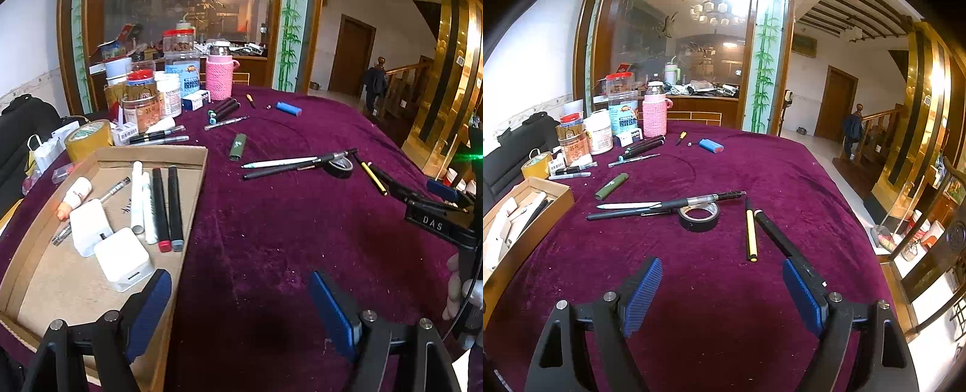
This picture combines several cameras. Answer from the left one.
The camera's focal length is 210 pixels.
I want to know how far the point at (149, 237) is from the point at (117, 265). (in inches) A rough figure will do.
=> 2 in
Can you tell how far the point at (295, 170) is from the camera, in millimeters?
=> 340 mm
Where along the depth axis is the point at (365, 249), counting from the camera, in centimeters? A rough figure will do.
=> 23 cm
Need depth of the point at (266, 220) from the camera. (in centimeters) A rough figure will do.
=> 26 cm
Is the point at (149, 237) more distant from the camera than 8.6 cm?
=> yes
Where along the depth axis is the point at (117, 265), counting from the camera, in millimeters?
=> 157 mm
